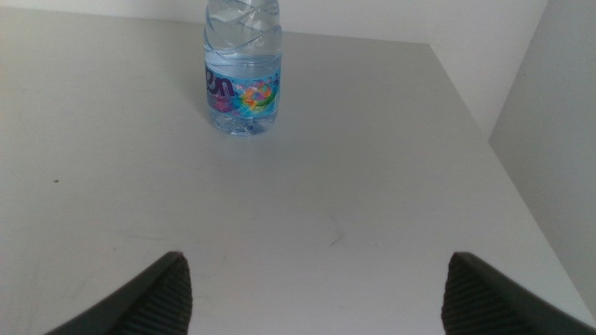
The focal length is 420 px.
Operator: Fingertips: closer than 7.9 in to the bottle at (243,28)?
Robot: nope
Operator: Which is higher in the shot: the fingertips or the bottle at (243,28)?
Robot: the bottle at (243,28)
